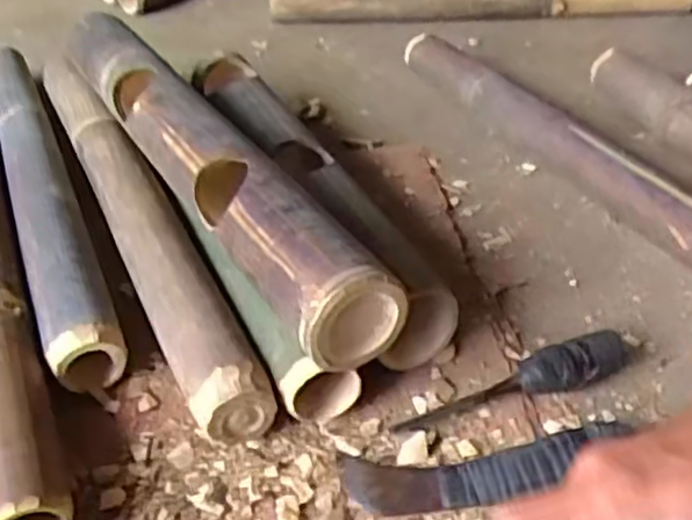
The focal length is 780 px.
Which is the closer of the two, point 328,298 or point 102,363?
point 328,298

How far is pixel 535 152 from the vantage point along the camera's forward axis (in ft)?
2.72

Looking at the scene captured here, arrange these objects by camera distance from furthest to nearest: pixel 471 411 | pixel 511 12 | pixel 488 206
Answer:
pixel 511 12, pixel 488 206, pixel 471 411

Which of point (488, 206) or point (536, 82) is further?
point (536, 82)

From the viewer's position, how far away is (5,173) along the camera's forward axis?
0.80 meters

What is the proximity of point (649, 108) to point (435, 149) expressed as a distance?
0.24 meters

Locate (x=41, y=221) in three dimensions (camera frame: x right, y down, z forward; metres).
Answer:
(-0.279, -0.036, 0.720)

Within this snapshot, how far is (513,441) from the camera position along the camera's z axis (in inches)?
22.55

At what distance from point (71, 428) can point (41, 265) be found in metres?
0.16

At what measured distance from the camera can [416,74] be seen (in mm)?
953

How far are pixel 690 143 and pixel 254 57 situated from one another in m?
0.62

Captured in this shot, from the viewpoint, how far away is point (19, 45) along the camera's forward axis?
119.3 cm

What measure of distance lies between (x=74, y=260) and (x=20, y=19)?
706 millimetres

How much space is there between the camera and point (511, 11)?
109.5 centimetres

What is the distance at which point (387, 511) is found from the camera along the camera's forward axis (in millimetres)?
523

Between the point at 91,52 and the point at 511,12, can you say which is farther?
the point at 511,12

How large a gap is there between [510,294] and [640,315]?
4.39 inches

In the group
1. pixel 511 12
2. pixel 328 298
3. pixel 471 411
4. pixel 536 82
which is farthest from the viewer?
pixel 511 12

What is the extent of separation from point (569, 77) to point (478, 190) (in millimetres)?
269

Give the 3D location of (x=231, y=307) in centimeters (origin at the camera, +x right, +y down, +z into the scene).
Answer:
(-9.3, 3.8, 63.4)

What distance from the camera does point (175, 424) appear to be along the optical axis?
0.59 meters

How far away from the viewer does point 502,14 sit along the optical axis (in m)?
1.10

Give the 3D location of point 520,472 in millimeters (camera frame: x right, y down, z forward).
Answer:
(116, 142, 515)
